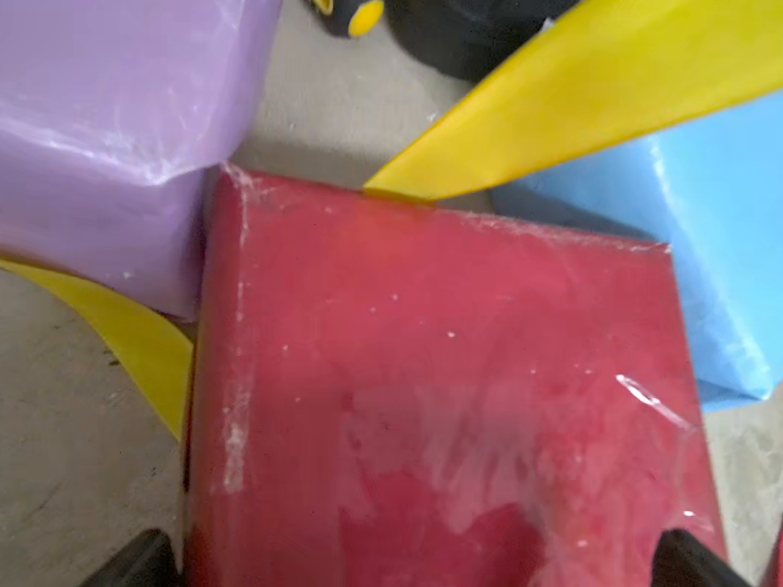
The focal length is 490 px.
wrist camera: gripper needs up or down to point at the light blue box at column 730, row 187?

up

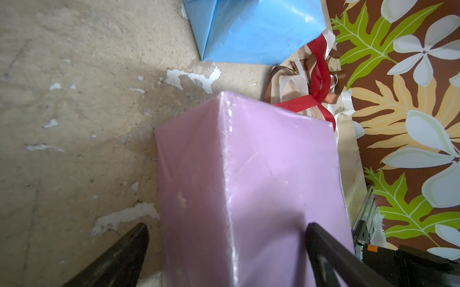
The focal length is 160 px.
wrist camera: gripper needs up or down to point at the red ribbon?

up

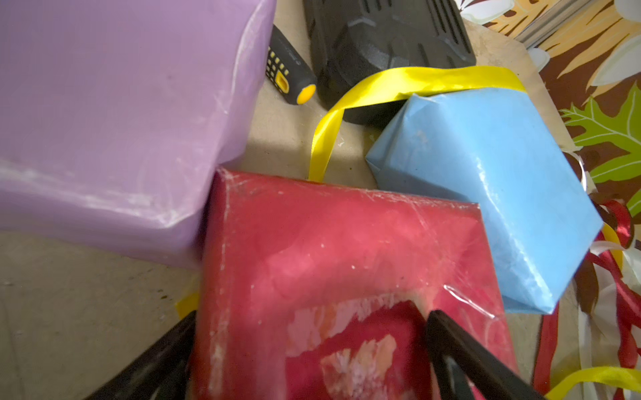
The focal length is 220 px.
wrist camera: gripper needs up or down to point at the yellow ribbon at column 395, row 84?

up

